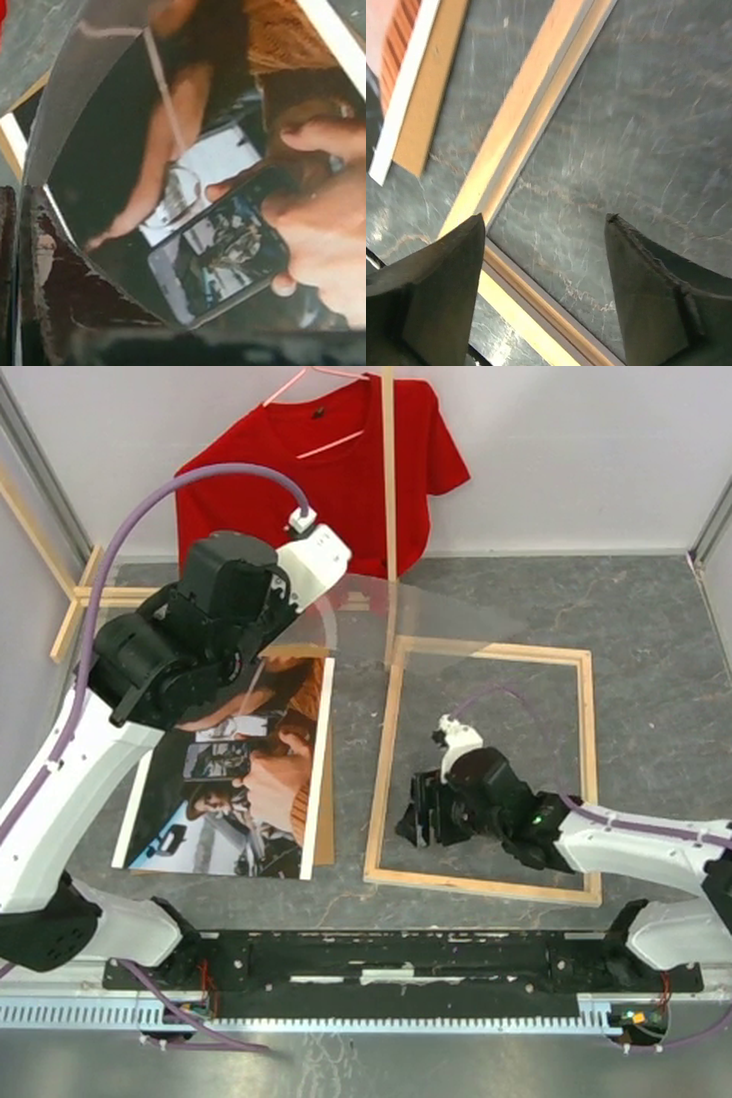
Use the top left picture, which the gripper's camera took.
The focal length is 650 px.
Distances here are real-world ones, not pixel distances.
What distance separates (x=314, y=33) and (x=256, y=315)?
0.696ft

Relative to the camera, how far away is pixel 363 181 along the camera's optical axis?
48.5cm

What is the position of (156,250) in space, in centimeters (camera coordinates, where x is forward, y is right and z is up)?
(55.1, -2.5, -5.5)

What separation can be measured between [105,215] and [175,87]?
12.7 centimetres

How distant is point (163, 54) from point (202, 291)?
19.2 centimetres

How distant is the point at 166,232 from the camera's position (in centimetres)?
54.5

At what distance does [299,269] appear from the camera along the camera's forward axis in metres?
0.505

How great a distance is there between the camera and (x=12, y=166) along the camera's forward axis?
0.609 m

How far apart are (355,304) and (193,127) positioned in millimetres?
169

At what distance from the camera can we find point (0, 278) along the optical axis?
0.089m

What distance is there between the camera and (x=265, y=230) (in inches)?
20.22

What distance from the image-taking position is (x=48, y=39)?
1.928 ft

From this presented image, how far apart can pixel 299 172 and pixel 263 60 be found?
87 mm

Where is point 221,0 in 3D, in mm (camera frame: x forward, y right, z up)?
(516, 29, 143)

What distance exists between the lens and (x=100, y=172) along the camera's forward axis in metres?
0.567

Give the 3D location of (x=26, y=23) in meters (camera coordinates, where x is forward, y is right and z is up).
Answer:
(0.597, -0.149, 0.153)

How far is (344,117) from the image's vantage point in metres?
0.487

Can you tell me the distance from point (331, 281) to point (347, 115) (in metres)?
0.116
